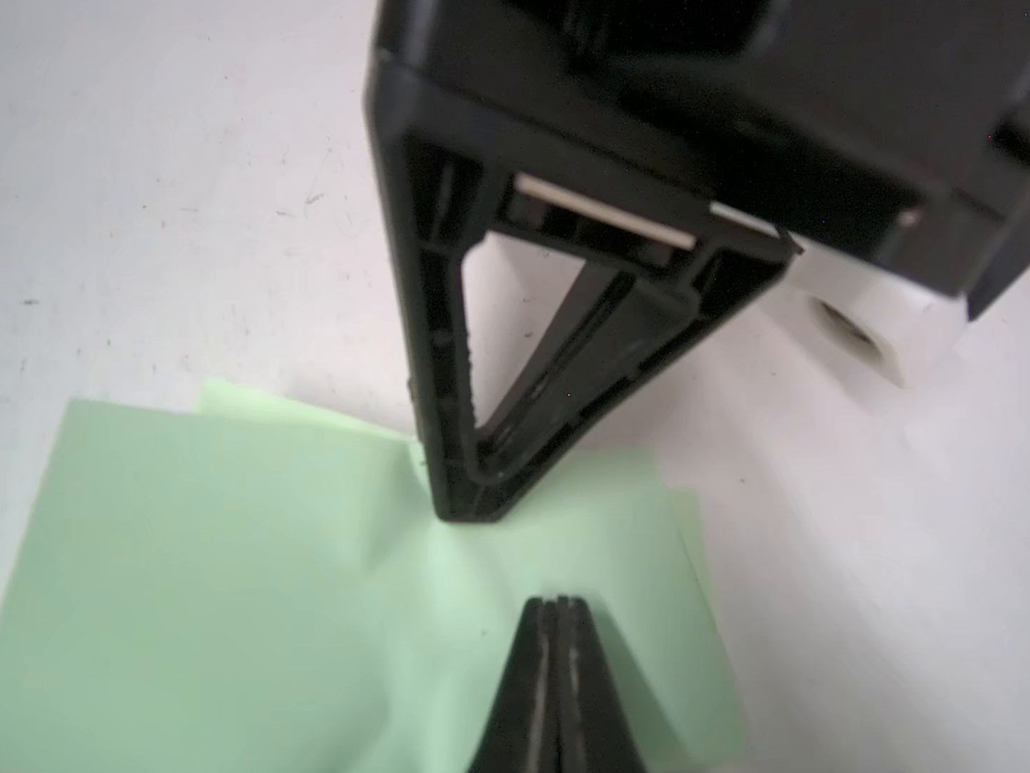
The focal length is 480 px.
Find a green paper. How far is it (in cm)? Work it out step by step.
Pixel: (279, 675)
Edge pixels: (8, 590), (699, 590)
Apparent span = 699 - 8 = 691 px
True span ≈ 13.5 cm
Distance = focal length × true span / apparent span = 480 × 13.5 / 691 = 9.4 cm
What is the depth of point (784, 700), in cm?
10.0
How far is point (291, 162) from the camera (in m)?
0.156
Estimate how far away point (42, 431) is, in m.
0.100
